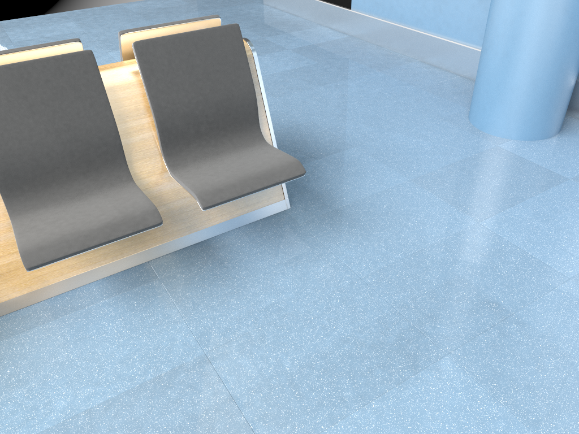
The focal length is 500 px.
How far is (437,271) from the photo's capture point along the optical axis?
2.20 meters

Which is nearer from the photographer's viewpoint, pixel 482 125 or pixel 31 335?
pixel 31 335

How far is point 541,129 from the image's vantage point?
3.14m

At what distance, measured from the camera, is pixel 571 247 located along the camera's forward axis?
2309mm

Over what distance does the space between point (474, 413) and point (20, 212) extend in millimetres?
1810

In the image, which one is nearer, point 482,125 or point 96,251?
point 96,251

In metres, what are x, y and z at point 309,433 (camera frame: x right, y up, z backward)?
(0.06, -0.69, -1.59)

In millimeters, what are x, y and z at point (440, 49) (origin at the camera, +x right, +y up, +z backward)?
(1278, 1422, -4254)

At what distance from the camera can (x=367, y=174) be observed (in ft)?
9.49

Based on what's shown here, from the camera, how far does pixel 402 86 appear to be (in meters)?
3.99

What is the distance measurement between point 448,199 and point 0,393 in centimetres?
218

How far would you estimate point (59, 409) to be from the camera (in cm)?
168

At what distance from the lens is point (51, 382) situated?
69.8 inches

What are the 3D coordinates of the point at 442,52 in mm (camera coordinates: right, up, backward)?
(1295, 1391, -4246)

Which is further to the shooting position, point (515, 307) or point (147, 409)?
point (515, 307)

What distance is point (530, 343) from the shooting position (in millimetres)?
1861

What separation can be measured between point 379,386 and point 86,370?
1.04 metres

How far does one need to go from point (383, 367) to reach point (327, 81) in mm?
2860

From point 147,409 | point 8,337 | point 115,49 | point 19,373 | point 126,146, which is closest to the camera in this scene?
point 147,409

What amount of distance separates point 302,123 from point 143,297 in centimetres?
183

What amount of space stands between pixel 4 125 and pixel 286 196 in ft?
4.26

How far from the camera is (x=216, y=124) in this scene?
7.54ft

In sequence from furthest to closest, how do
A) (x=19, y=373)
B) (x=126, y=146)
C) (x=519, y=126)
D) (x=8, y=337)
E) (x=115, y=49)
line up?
1. (x=115, y=49)
2. (x=519, y=126)
3. (x=126, y=146)
4. (x=8, y=337)
5. (x=19, y=373)
